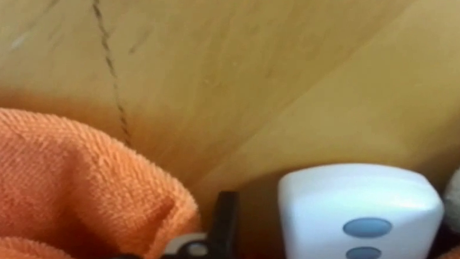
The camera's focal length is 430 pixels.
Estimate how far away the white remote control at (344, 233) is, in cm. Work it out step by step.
Actual size ≈ 5.8 cm
Endpoints: (284, 242), (441, 221)
Size in the image = √((441 - 284)² + (242 - 221)²) = 158 px
Depth = focal length × actual size / size in the image = 430 × 5.8 / 158 = 15.8 cm
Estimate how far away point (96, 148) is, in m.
0.148
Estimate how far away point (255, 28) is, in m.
0.141
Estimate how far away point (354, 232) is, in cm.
15.6
